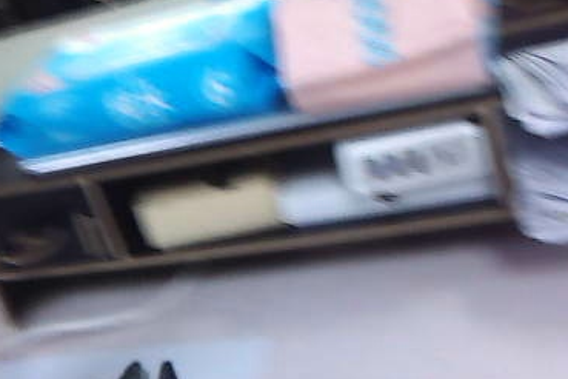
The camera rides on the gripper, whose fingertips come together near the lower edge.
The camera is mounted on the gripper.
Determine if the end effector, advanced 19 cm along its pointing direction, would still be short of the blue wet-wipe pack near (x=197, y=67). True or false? true
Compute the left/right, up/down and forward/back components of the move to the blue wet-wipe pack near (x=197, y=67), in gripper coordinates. 1.1 cm left; 11.9 cm down; 30.2 cm forward
